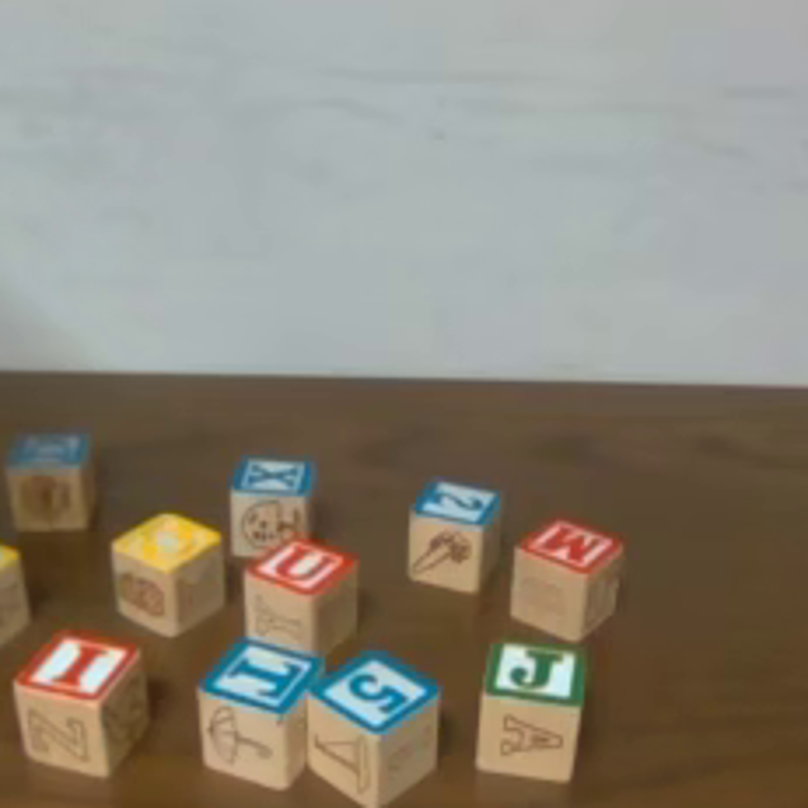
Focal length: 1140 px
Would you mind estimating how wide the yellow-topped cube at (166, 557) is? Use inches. The physical width of the yellow-topped cube at (166, 557) comes out to 1.5 inches.
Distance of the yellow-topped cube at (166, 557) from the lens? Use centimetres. In camera coordinates, the yellow-topped cube at (166, 557) has a depth of 39.9 centimetres.
